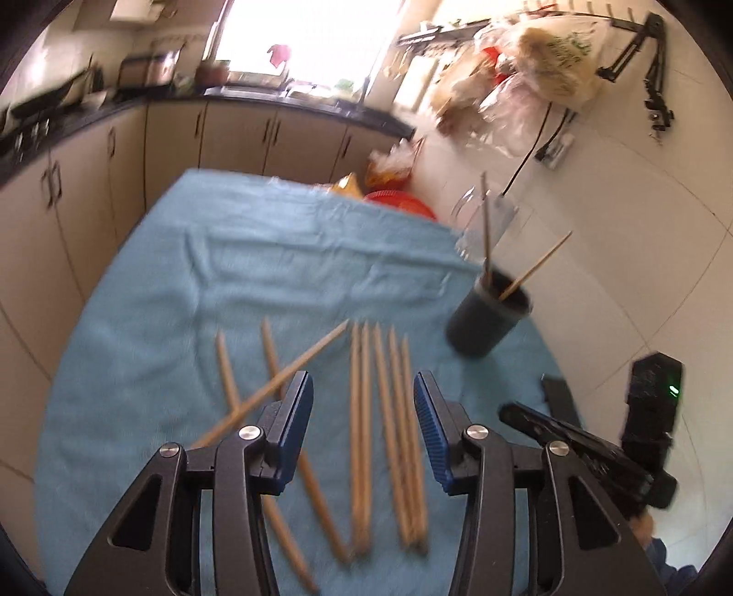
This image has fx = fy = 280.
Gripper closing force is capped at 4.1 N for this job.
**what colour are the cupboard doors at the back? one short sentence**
The cupboard doors are a cream or off-white colour.

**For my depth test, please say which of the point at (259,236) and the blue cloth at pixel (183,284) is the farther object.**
The point at (259,236).

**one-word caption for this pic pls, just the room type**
Kitchen

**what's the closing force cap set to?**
4.1 N

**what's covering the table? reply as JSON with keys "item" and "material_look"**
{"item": "tablecloth", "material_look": "fabric"}

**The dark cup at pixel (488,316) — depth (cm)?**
31.0cm.

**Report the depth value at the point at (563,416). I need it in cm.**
32.1cm.

